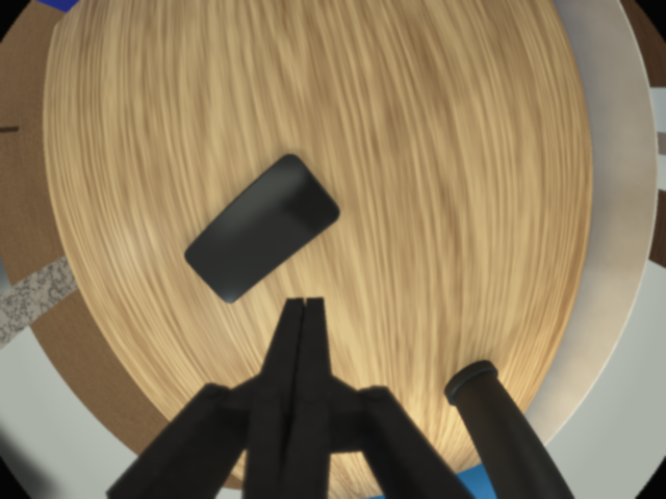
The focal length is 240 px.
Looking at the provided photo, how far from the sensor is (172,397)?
282mm

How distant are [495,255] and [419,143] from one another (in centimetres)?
14.9

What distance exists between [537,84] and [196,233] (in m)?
0.409

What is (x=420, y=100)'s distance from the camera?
0.576 feet

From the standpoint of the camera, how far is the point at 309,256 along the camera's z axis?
0.216 metres

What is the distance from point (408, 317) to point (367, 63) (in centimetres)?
25.0

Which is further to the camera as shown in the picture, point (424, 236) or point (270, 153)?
point (424, 236)

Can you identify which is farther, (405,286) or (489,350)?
(489,350)

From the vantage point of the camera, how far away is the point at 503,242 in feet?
0.736

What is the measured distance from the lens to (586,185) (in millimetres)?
206

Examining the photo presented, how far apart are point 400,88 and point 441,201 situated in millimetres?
108

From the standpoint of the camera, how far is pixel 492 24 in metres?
0.142

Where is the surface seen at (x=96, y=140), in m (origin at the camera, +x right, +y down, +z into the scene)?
(-0.263, -0.121, 0.158)

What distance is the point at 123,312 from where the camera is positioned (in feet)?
0.745

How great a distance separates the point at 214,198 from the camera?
0.194m

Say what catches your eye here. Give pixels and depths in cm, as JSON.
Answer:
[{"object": "phone", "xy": [261, 229], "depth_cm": 19.7}]

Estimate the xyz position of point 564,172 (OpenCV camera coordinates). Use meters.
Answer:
(0.296, -0.099, 0.199)
